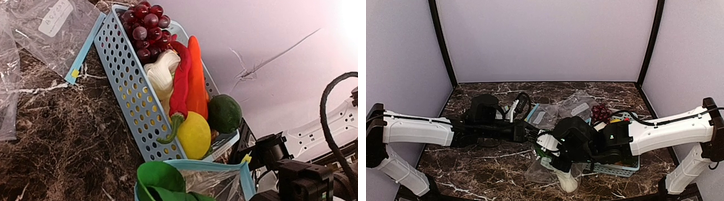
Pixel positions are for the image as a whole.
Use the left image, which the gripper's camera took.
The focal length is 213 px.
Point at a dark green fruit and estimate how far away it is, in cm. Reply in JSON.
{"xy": [225, 113], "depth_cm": 37.2}
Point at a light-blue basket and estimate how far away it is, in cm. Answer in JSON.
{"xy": [127, 73], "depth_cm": 31.1}
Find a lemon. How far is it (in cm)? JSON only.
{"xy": [195, 134], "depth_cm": 28.5}
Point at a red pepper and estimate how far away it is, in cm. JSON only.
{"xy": [182, 86], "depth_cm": 30.3}
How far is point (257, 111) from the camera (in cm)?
69.2
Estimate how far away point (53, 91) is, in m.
0.27
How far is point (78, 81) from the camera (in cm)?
30.4
